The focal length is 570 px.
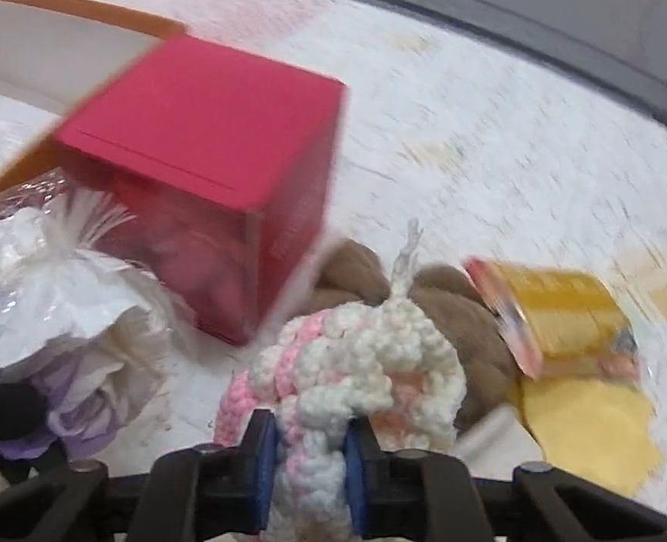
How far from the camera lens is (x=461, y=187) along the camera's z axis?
429 millimetres

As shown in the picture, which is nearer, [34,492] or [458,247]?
[34,492]

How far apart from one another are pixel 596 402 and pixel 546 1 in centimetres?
150.3

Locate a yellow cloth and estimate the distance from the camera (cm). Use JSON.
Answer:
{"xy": [589, 426], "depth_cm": 31.0}

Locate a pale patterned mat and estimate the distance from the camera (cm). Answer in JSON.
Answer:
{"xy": [551, 142], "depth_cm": 48.6}

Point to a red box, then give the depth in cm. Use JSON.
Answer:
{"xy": [229, 188], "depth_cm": 24.2}

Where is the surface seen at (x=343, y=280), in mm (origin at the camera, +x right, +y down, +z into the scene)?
(5, 5, 306)

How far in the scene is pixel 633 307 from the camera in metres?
0.38

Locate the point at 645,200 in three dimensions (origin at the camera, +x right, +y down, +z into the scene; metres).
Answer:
(0.276, -0.064, 0.454)

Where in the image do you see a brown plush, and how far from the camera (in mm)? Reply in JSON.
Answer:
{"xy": [451, 296], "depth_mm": 307}

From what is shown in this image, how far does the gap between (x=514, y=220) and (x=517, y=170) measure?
61mm

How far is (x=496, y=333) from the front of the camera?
11.60 inches

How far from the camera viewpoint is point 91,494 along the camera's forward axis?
83 millimetres

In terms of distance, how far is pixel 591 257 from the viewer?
0.40 meters

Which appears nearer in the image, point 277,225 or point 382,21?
point 277,225

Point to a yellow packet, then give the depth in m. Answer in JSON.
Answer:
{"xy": [560, 323], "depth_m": 0.301}

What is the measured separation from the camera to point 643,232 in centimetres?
42.7

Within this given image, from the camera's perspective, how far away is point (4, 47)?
410 millimetres

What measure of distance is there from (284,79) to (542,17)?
1507mm

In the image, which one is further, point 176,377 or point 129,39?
point 129,39

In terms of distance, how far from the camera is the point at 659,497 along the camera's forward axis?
0.29 metres

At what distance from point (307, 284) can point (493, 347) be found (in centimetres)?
12.3
